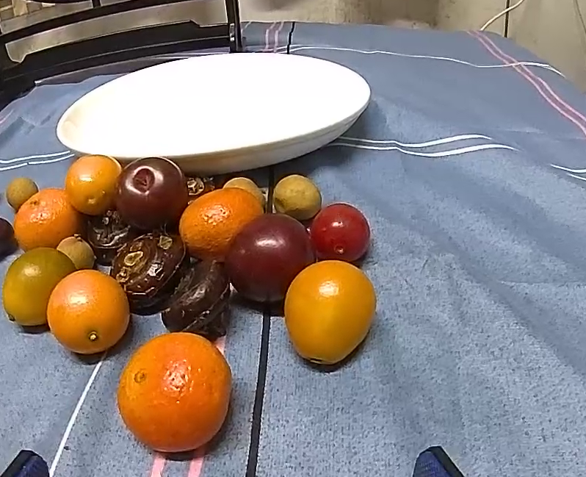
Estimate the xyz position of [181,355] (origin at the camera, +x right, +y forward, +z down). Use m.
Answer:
(-0.037, 0.143, 0.039)

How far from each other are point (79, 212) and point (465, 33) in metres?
0.73

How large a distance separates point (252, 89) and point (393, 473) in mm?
381

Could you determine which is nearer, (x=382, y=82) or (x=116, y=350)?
(x=116, y=350)

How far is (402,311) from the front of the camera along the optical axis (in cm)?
20.1

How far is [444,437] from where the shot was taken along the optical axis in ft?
0.49

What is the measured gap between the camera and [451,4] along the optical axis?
1.07 metres

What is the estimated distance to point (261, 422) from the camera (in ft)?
0.52

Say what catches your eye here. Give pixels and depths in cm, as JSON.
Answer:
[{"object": "single orange", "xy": [175, 392], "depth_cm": 13.4}, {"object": "worktop", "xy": [489, 281], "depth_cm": 21.0}, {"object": "yellow-orange fruit", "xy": [329, 311], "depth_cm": 16.7}]

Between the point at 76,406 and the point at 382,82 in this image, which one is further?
the point at 382,82

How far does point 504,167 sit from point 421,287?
6.15 inches

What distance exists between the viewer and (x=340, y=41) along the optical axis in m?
0.62

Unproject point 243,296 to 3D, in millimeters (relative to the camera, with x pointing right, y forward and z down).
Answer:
(-24, 213, 28)

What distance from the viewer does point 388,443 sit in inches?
5.74

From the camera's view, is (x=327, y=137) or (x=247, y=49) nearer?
(x=327, y=137)

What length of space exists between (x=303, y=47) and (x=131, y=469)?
1.889 ft

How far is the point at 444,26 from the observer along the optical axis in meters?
1.12

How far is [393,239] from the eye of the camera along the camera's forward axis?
0.23m
